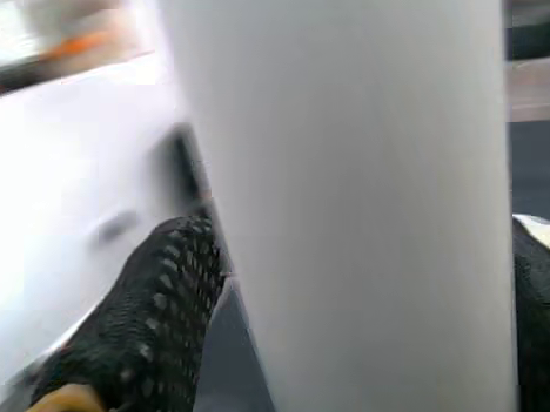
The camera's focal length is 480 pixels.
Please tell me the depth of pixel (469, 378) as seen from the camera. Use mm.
57 mm
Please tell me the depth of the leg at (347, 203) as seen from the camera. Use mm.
54 mm
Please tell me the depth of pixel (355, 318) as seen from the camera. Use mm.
56 mm
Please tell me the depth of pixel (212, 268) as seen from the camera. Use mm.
83 mm
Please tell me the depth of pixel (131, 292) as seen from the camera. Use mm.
67 mm
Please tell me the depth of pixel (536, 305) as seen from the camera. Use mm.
62 mm
